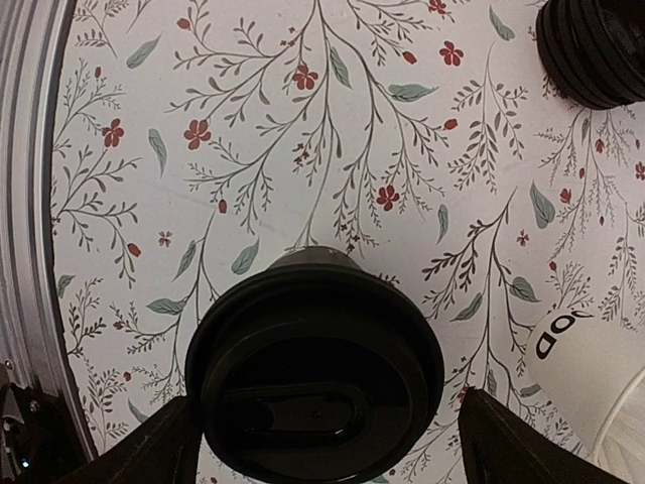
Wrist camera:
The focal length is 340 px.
Q1. Distance of the lid at pixel column 314, row 368 from the lens?
A1. 91 mm.

Q2. distance camera the point at column 337, row 118
A2. 195 mm.

Q3. How far is the point at column 551, row 138 from where the picture was taken?
A3. 199 mm.

